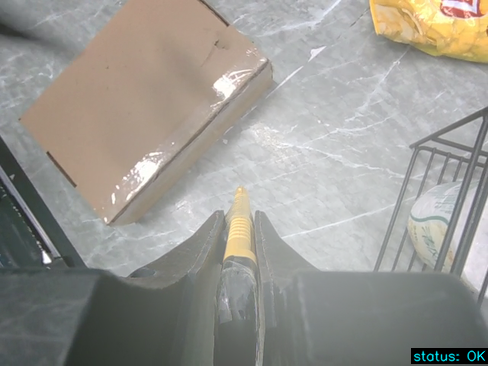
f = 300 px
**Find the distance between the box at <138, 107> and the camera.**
approx. 34.3 centimeters

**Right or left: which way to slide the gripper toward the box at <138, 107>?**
left

